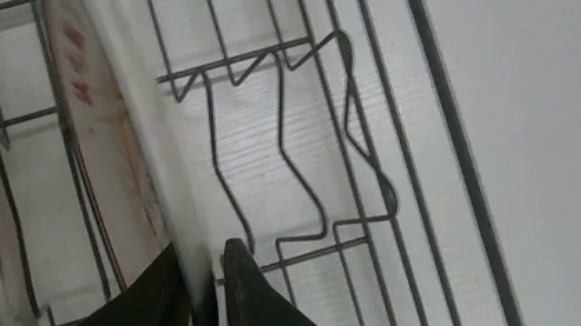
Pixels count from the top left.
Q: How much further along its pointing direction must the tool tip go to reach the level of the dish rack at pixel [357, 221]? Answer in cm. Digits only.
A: 9
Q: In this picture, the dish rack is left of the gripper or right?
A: right
